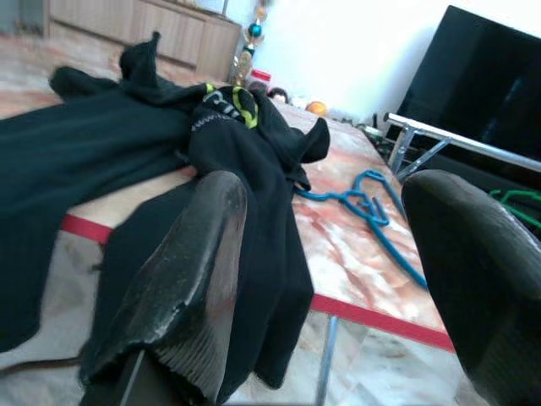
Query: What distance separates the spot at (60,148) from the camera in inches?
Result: It's about 11.1 inches away.
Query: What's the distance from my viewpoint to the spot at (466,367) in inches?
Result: Roughly 2.8 inches.
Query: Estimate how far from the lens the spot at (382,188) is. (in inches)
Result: 23.6 inches or so.
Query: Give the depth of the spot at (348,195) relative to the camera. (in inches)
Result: About 19.3 inches from the camera.
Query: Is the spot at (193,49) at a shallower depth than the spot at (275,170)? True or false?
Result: false
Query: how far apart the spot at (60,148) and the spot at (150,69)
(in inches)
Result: Close to 6.1 inches.
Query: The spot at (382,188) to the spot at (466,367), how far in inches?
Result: Somewhere around 21.7 inches.
